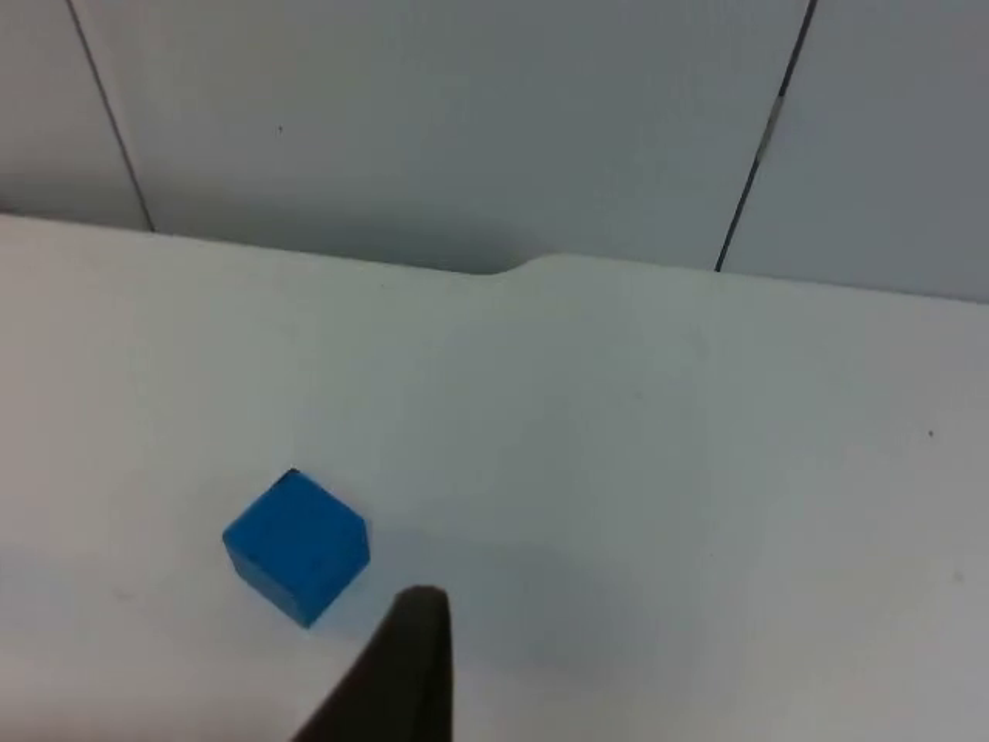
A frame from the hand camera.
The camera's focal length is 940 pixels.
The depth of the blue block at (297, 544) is 46.0 cm.
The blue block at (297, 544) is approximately 6.4 cm in width.
